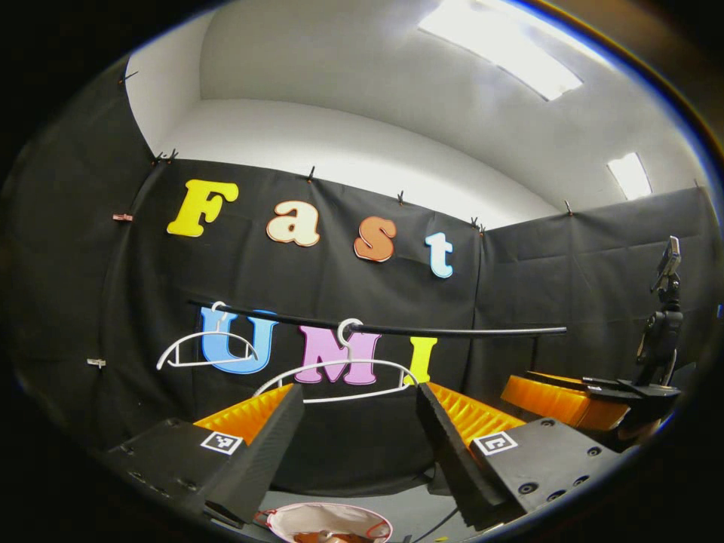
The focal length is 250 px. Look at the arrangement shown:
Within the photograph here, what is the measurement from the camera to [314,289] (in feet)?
3.362

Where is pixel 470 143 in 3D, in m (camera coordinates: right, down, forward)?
(1.047, -1.412, 1.865)

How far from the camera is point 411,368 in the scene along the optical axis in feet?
3.534

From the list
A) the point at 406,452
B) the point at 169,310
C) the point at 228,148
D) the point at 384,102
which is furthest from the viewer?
the point at 384,102

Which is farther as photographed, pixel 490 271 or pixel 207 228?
pixel 490 271

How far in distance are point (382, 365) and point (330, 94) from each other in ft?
8.003

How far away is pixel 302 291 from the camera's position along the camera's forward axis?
3.300ft

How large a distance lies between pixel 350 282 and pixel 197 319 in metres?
0.694

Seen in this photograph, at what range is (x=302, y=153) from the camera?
143.8 centimetres

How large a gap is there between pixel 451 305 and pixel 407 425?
2.503ft

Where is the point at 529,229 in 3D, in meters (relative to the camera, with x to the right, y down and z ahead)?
(0.889, -0.257, 1.047)

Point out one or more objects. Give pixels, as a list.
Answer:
- white wall [361,151]

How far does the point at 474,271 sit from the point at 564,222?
0.649 meters

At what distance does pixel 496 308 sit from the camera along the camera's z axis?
114.4 centimetres

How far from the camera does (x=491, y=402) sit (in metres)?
0.995

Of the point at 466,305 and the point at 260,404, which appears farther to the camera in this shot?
the point at 466,305

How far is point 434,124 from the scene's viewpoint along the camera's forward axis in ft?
5.822

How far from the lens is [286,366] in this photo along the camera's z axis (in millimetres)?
875
